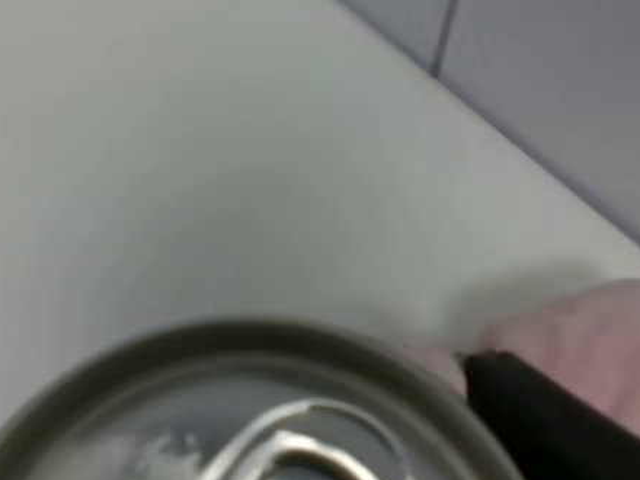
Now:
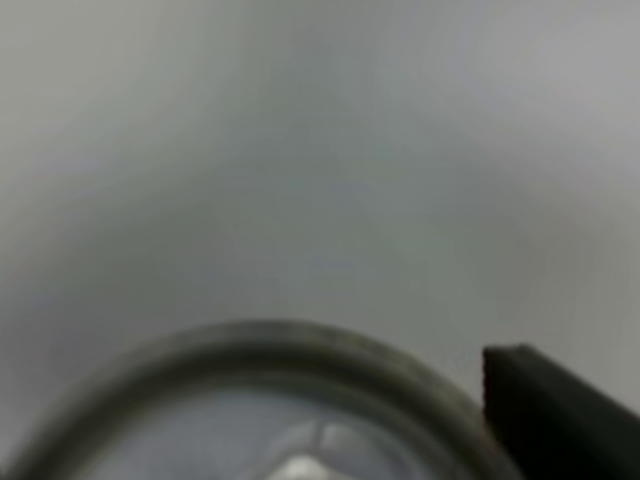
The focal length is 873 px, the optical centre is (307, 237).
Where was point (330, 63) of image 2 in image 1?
[73, 279]
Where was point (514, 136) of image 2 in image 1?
[166, 297]
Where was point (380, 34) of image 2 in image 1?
[97, 261]
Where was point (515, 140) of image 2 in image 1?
[167, 299]
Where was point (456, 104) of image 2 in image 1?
[136, 287]
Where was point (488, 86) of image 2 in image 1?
[151, 277]
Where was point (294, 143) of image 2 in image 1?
[58, 319]
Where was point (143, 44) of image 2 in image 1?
out of view
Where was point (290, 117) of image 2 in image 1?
[55, 307]
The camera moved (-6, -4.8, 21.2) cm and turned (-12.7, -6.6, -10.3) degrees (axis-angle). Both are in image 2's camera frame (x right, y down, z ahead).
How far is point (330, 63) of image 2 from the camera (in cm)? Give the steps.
Same point in image 1: (73, 279)
Lens distortion: small
With the camera's turn undone = (73, 279) rotated by (12.7, 6.6, 10.3) degrees = (188, 52)
Parallax in x = 188 - 330 = -142 px
Pixels from centre = 188 - 307 = -119 px
Depth = (focal length × move right - pixels from centre × move ahead) / parallax = (873 × (-6) - (-119) × 21.2) / (-142) = (-5238 - (-2522.8)) / (-142) = -2715.2 / (-142) = 19.1 cm
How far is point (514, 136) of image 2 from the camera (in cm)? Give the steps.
Same point in image 1: (166, 297)
Lens distortion: small
With the camera's turn undone = (166, 297) rotated by (12.7, 6.6, 10.3) degrees = (276, 86)
Parallax in x = 276 - 514 = -238 px
Pixels from centre = 276 - 307 = -31 px
Depth = (focal length × move right - pixels from centre × move ahead) / parallax = (873 × (-6) - (-31) × 21.2) / (-238) = (-5238 - (-657.2)) / (-238) = -4580.8 / (-238) = 19.2 cm
